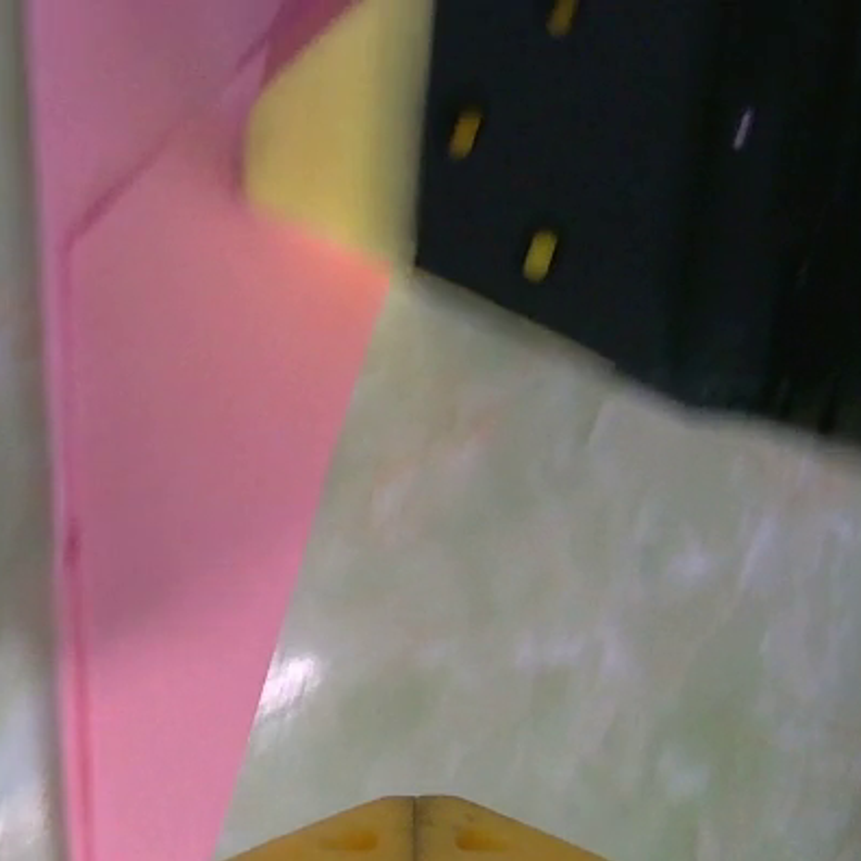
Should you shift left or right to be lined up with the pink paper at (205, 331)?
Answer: left
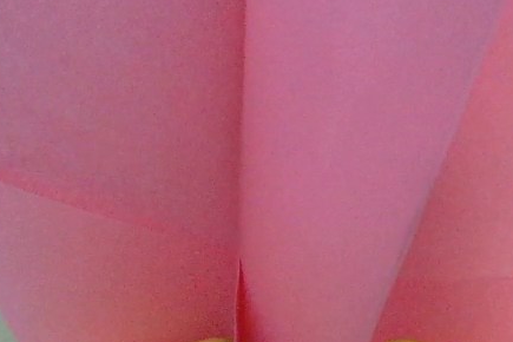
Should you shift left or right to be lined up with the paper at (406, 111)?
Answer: right
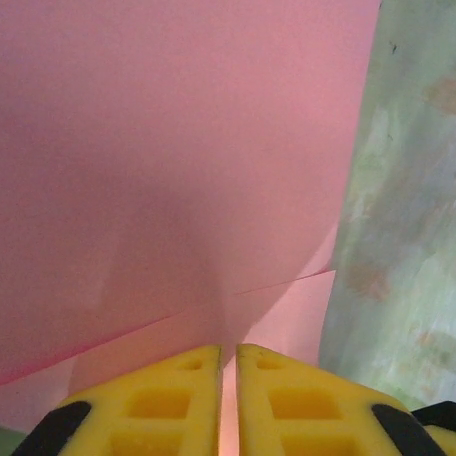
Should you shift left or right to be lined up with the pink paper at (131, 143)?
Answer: left
